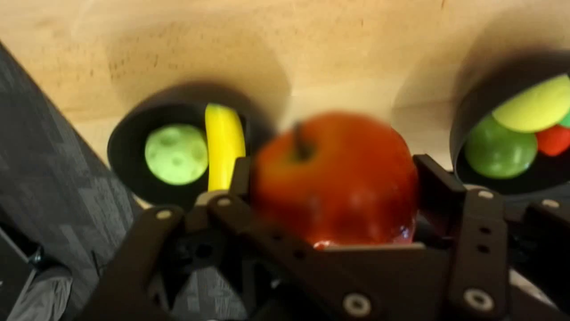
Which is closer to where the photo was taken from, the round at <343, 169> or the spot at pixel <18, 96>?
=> The round at <343, 169>.
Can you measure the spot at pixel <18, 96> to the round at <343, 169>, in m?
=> 1.665 m.
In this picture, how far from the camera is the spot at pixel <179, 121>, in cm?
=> 34.4 cm.
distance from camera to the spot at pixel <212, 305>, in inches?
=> 115.2 in.
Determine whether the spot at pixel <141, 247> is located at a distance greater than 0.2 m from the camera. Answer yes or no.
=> No.
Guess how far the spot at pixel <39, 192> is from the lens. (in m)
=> 1.754 m.
